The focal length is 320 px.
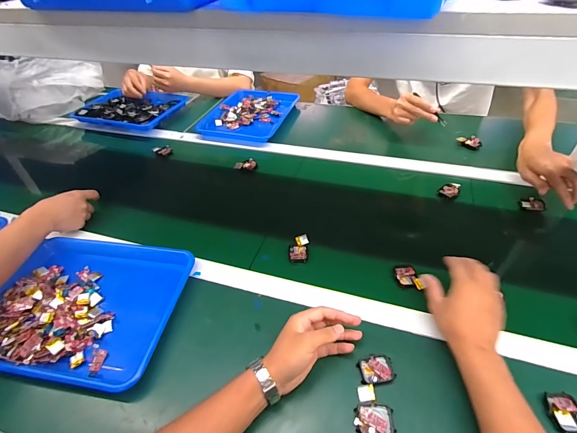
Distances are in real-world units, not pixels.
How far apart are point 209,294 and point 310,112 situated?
0.724 m

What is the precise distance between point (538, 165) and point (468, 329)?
0.422 metres

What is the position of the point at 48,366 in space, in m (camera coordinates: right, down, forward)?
(-0.355, 0.222, 0.470)

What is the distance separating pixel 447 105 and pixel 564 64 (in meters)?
0.851

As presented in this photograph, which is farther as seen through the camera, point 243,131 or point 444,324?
point 243,131

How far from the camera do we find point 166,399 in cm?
44.9

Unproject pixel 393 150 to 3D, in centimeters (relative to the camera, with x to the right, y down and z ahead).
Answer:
(29.4, -18.6, 91.8)

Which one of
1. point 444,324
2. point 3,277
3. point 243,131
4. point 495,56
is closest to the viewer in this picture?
point 495,56

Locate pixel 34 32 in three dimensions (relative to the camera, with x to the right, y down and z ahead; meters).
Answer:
(-0.316, -0.229, 0.396)

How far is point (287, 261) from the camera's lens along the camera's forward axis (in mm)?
605

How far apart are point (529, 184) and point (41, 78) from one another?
4.705ft

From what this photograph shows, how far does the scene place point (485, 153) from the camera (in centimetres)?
89.2

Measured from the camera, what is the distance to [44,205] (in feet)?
1.998

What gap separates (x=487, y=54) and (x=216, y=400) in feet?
1.476

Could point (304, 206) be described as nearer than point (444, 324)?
No

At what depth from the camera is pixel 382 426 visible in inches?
15.78

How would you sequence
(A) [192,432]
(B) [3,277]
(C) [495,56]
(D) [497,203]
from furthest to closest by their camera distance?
(D) [497,203], (B) [3,277], (A) [192,432], (C) [495,56]

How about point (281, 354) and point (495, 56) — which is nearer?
point (495, 56)

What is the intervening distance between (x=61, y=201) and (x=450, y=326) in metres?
0.725

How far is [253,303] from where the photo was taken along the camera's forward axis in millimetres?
536

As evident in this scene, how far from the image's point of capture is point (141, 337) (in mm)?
496

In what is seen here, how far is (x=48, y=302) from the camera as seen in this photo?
1.751 ft

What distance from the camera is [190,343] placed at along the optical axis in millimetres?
492
